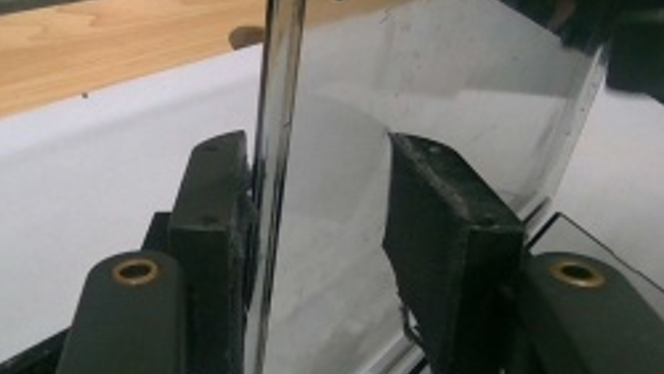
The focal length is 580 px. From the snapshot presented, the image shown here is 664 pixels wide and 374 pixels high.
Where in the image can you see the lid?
(415, 123)

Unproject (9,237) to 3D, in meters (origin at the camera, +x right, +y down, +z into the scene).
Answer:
(-0.116, 0.018, 0.195)

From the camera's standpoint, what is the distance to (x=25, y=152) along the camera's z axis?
223 mm

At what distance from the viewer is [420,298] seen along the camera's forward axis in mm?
92

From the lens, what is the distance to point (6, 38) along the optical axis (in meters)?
0.299

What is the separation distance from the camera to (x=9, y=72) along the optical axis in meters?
0.281

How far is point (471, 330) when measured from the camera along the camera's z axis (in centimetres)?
8.2

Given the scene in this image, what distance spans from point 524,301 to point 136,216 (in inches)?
7.04

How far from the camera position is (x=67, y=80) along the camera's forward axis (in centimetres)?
29.3

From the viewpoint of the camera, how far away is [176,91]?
0.285 m

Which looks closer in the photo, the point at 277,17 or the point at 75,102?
the point at 277,17

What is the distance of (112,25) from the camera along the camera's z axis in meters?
0.342

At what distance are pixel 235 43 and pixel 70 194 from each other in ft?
0.624

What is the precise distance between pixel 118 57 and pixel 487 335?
0.973 ft

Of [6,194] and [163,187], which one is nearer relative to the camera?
[6,194]

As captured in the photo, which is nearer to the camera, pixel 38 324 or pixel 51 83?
pixel 38 324

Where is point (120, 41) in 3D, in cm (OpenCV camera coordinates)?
(-12.8, -8.8, 33.4)

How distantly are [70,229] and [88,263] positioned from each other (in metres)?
0.017
